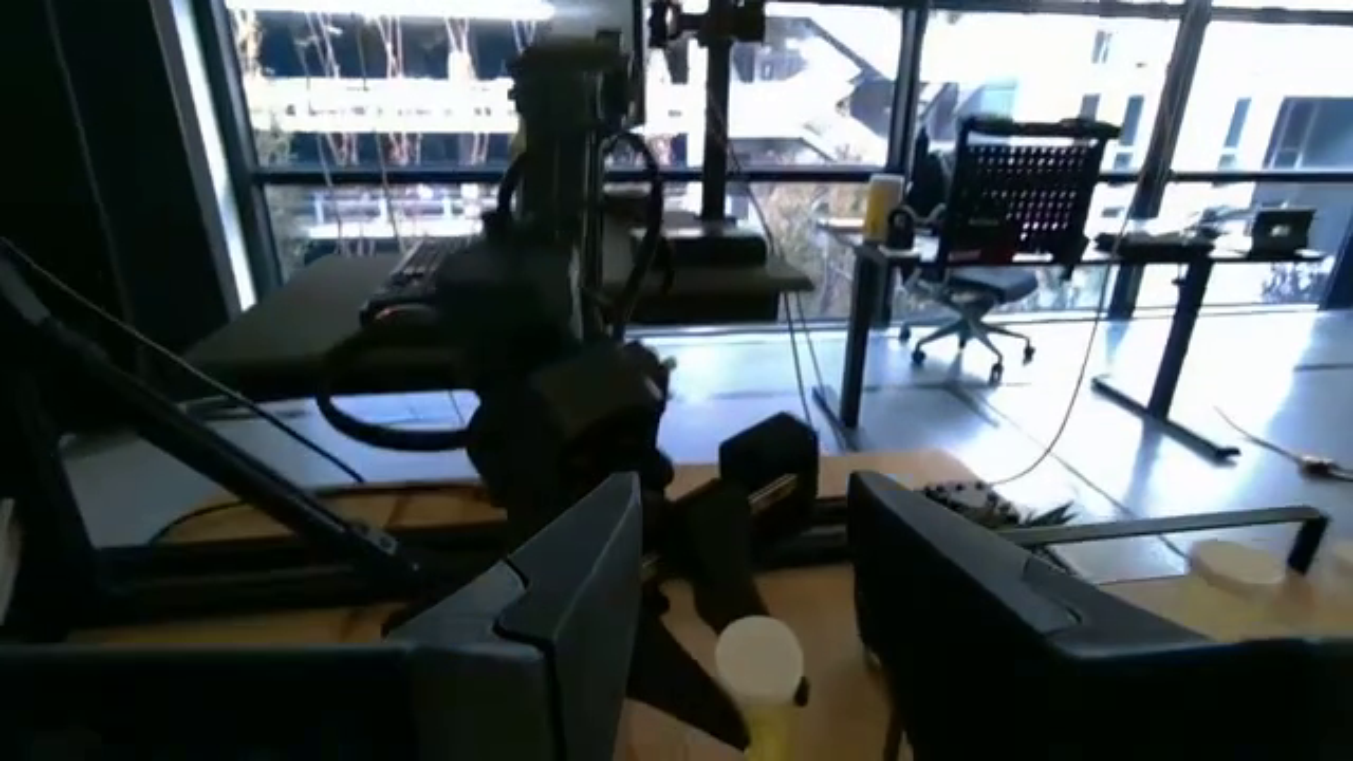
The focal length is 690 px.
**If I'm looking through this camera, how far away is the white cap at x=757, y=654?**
20.9 centimeters

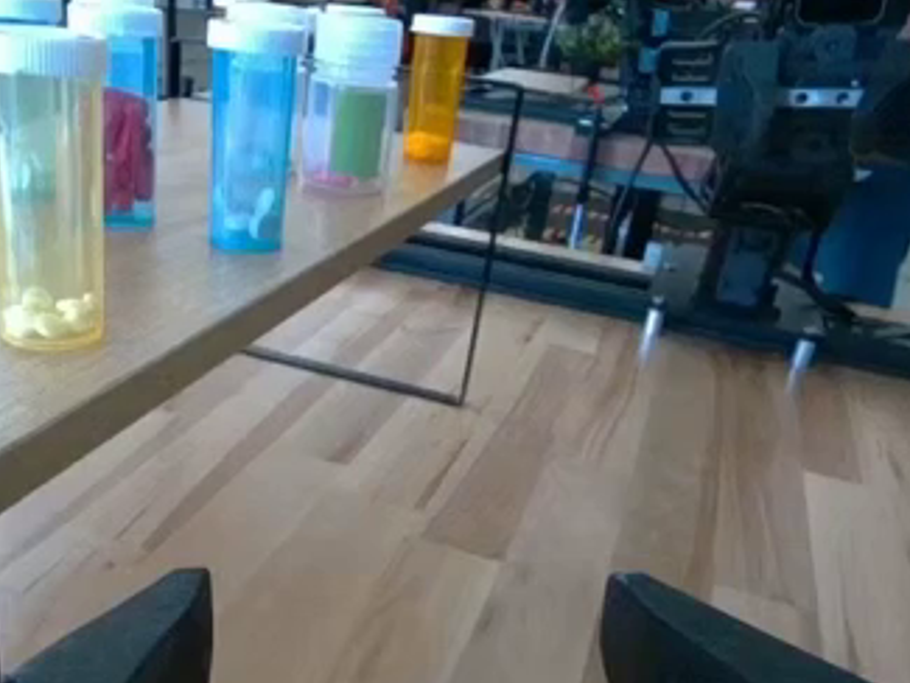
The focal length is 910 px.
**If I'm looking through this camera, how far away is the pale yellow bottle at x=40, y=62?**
16.4 centimeters

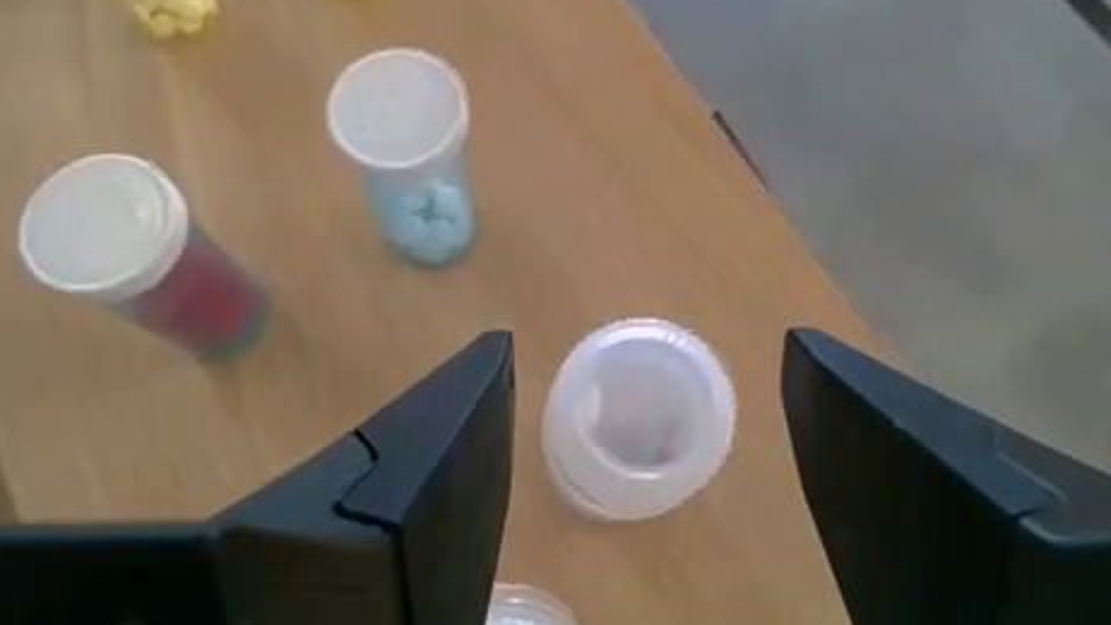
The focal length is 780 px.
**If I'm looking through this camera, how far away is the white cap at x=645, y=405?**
13.3 centimeters

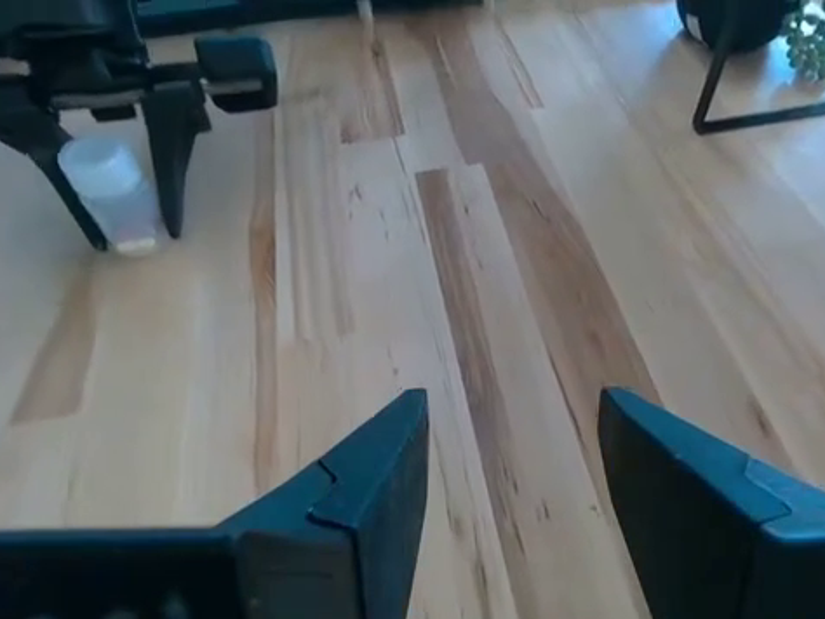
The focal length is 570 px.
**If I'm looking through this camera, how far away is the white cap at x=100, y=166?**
27.5 centimeters

